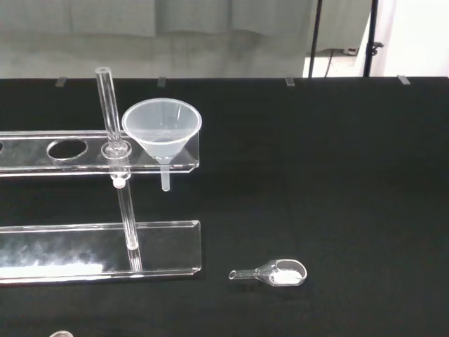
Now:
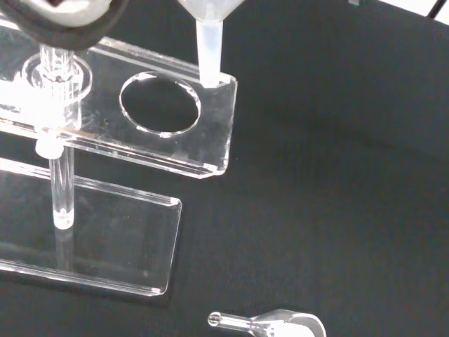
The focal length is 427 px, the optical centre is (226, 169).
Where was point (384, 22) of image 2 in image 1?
[314, 86]
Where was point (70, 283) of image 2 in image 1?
[144, 277]
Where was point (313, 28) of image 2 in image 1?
[264, 105]
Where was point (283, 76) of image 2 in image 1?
[249, 138]
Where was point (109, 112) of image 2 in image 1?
[141, 156]
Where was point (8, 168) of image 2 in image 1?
[95, 228]
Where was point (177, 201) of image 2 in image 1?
[197, 221]
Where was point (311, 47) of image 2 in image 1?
[265, 116]
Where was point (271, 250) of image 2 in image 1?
[262, 235]
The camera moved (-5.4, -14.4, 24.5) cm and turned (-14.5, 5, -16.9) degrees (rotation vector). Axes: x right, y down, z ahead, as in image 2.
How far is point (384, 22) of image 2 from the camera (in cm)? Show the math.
Same point in image 1: (314, 86)
Lens distortion: small
Without the rotation = (314, 86) rotated by (14.5, -5, 16.9) degrees = (319, -4)
Shift in x = 319 - 384 = -65 px
Pixels from centre = 319 - 226 = 93 px
Depth = (focal length × move right - pixels from centre × move ahead) / shift = (427 × (-5.4) - 93 × 24.5) / (-65) = (-2305.8 - 2278.5) / (-65) = -4584.3 / (-65) = 70.5 cm
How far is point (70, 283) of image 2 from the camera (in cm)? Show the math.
Same point in image 1: (144, 277)
Lens distortion: small
Without the rotation = (144, 277) rotated by (14.5, -5, 16.9) degrees = (95, 136)
Shift in y = 136 - 283 = -147 px
Pixels from centre = 136 - 169 = -33 px
Depth = (focal length × move down - pixels from centre × move ahead) / shift = (427 × (-14.4) - (-33) × 24.5) / (-147) = (-6148.8 - (-808.5)) / (-147) = -5340.3 / (-147) = 36.3 cm
